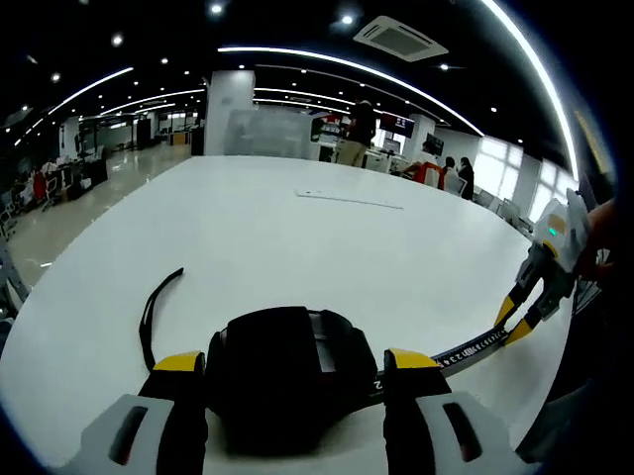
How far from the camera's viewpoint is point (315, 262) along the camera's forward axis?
261 mm

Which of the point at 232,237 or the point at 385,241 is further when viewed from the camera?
the point at 385,241

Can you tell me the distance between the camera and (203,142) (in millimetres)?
4450

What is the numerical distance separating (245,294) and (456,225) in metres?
0.64

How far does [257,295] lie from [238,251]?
0.08 m

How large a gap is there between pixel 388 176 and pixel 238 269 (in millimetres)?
1017

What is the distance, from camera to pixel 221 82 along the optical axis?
3.81 m

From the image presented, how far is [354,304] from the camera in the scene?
0.21 meters

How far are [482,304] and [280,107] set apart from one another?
6622 mm

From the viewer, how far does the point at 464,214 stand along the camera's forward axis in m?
0.71

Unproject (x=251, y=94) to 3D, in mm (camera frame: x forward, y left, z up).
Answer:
(4332, 1455, 4218)

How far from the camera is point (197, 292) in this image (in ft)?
0.62

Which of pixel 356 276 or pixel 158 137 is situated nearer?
pixel 356 276

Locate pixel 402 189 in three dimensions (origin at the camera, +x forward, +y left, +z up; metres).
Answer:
(0.782, -0.404, 0.260)

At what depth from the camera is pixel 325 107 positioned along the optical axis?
17.159ft

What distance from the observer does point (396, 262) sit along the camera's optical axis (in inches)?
11.42

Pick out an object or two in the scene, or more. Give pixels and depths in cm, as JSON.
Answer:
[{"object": "tape measure", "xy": [288, 372], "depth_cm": 6.5}, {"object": "power strip", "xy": [350, 198], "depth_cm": 51.6}]

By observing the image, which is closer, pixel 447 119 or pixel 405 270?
pixel 405 270
